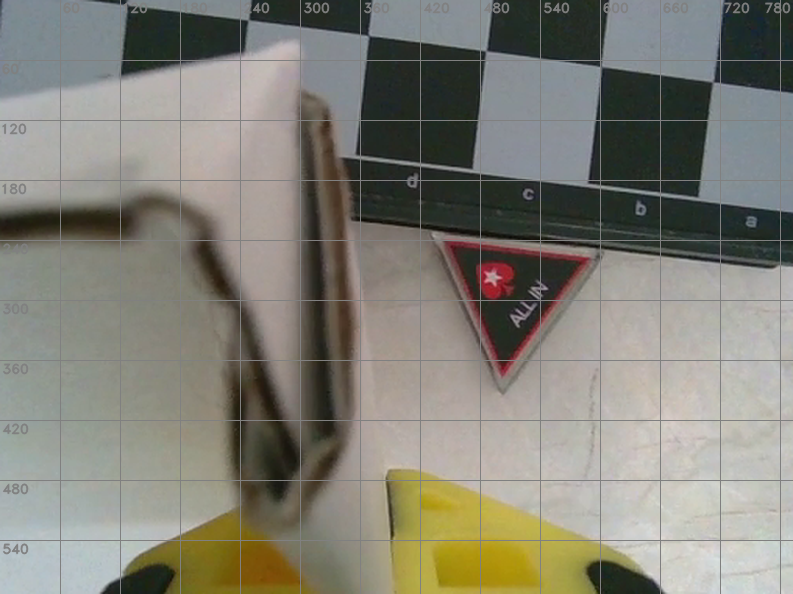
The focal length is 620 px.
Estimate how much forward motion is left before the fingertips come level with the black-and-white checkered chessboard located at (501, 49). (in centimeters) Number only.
14.8

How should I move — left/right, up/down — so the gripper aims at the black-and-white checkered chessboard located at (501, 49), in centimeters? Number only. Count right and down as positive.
(4.2, -4.8)

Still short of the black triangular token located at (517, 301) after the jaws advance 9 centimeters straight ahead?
yes

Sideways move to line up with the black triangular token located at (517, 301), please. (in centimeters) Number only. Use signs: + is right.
5.6

